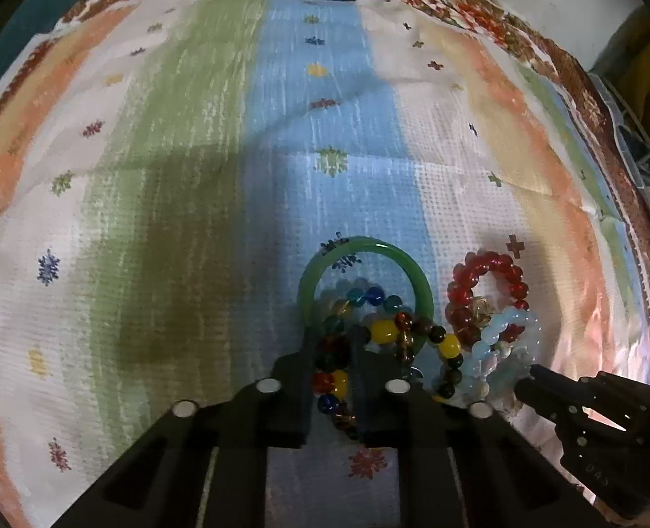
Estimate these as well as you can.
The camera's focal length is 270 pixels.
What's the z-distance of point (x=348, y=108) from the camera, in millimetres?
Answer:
~181 mm.
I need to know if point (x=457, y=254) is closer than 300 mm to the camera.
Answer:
Yep.
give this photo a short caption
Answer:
robot gripper reaching for bracelets on cloth
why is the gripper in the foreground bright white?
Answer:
it isn't white, it's black
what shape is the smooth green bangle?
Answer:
it's a round ring with an open middle.
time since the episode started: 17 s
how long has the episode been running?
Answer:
17 seconds
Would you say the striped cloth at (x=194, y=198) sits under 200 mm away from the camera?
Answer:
Yep.
